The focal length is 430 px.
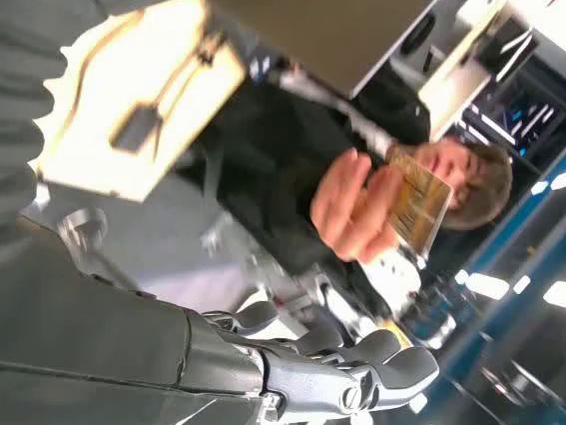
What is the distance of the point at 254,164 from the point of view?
919 mm

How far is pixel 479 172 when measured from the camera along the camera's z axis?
2.655ft

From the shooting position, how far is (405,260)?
2166 millimetres

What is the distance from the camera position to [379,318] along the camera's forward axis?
81.13 inches

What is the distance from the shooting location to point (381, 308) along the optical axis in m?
2.059

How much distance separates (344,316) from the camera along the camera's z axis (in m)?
2.071

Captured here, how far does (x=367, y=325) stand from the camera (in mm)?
2035
